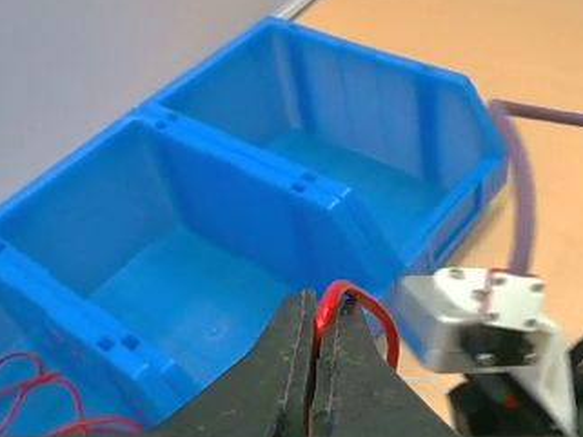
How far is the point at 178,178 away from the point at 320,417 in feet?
1.598

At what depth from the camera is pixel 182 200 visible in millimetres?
581

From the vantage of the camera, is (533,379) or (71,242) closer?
(533,379)

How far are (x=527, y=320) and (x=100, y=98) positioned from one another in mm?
530

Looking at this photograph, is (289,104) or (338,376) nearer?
(338,376)

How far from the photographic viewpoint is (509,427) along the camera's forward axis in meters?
0.290

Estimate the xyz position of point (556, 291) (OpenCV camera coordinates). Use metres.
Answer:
(0.190, 0.052, 0.495)

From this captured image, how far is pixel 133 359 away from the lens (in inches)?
14.45

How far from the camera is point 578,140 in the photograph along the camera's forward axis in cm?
60.4

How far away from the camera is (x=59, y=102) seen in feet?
2.151

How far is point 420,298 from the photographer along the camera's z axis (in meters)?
0.279

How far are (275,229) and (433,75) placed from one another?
6.44 inches

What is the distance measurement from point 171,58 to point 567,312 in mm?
476

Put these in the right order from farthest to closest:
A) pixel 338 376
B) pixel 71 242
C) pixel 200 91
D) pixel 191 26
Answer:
pixel 191 26, pixel 200 91, pixel 71 242, pixel 338 376

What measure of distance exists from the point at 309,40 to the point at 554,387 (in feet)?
1.301

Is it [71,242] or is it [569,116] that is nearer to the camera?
[71,242]

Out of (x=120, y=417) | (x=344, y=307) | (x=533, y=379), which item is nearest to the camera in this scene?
(x=344, y=307)

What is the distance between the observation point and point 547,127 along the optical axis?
24.55 inches

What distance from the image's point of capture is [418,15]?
80.2 cm

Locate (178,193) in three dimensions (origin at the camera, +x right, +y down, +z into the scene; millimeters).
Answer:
(-88, -20, 573)

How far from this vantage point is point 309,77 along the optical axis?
62.2 cm

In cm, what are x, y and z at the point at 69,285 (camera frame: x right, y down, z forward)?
(-16.6, 5.1, 55.1)

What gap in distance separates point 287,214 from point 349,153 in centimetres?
18.0
